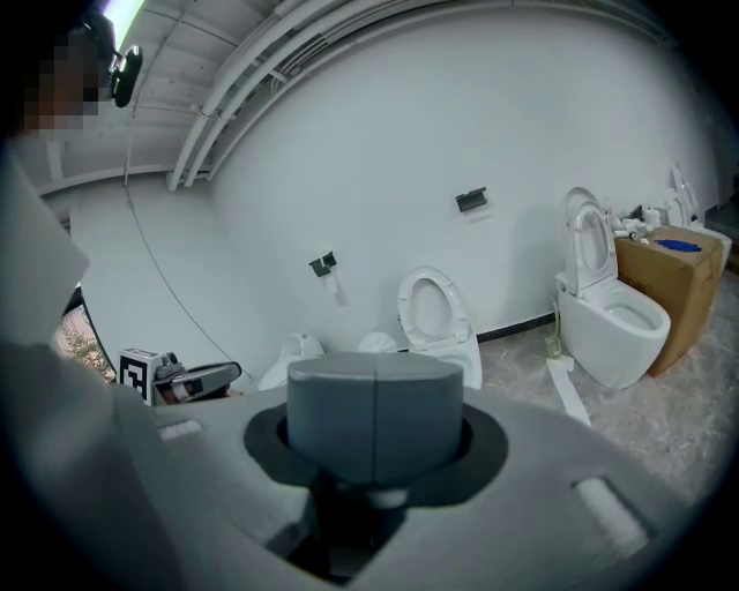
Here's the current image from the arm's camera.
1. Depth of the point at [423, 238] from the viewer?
It's about 113.1 centimeters away.
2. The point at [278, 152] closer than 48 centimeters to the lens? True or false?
false
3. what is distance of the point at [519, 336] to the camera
I'd say 112.4 centimeters.
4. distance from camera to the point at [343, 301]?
I'd say 150.6 centimeters.
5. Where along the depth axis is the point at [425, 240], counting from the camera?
I'd say 113.2 centimeters.
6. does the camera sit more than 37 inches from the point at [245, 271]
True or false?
true
